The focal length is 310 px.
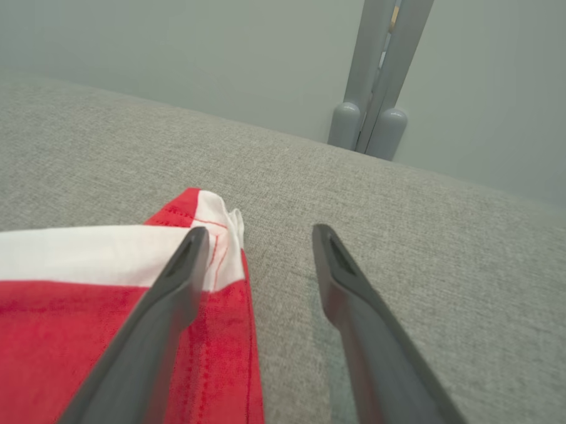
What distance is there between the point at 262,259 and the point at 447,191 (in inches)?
5.20

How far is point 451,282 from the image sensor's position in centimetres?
15.1

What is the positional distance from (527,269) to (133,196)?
208 mm

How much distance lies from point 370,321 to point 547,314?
121 mm

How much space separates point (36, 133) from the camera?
20.1 cm

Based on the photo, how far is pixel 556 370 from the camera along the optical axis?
0.414 feet

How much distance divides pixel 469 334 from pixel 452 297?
0.017 meters

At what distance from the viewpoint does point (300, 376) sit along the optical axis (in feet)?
0.367

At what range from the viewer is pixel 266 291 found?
13.3 cm

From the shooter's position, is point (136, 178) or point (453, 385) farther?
point (136, 178)

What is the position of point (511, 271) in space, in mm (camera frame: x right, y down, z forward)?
(111, 29, 161)

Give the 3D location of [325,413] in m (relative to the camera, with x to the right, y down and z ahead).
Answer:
(0.014, 0.068, 0.105)

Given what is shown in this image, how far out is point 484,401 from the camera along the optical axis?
11.5 cm

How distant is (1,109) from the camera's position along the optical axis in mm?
221

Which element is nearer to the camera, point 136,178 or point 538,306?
point 538,306

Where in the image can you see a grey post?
(374, 80)

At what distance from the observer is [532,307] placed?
0.147 meters

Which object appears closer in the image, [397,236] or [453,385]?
[453,385]
